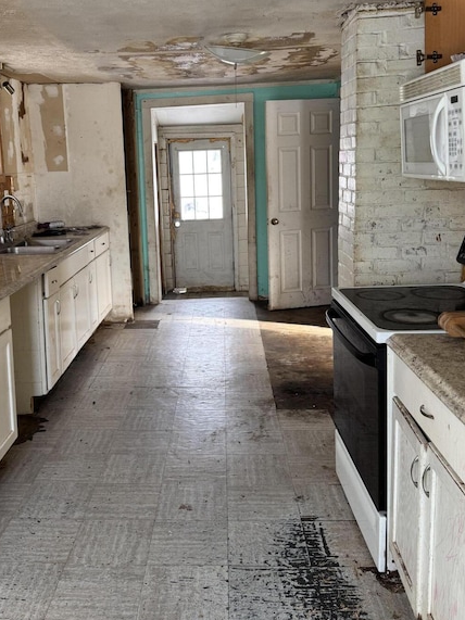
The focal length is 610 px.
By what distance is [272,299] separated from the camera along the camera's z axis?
5.98m

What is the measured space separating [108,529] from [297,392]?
1.71 metres

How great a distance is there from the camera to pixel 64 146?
5.34 metres

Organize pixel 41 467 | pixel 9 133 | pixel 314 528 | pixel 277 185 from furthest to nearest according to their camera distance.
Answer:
pixel 277 185
pixel 9 133
pixel 41 467
pixel 314 528

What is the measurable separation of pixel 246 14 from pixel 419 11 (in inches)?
32.9

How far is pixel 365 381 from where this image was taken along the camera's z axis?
87.9 inches

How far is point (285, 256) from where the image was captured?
5.89 meters

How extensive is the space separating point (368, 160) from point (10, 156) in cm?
298

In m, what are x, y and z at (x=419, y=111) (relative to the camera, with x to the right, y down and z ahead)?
(0.75, -0.80, 2.47)

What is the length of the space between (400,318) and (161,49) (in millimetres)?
2567

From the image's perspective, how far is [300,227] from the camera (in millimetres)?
5850

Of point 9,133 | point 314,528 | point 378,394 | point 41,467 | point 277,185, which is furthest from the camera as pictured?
point 277,185

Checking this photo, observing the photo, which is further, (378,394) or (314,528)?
(314,528)

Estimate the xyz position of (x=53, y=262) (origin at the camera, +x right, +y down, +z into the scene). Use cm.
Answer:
(-108, -29, 362)

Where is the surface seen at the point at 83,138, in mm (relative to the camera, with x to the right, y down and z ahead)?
(-1345, -1545, 5351)

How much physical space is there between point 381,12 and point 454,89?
1.01 meters

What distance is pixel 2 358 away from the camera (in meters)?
2.81

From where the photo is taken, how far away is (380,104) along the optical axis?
294 centimetres

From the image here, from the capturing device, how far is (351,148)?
3.09 m

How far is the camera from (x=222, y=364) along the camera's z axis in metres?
4.53

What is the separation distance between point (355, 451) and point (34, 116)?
4219mm

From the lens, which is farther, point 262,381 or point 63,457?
point 262,381

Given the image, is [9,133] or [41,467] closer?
[41,467]
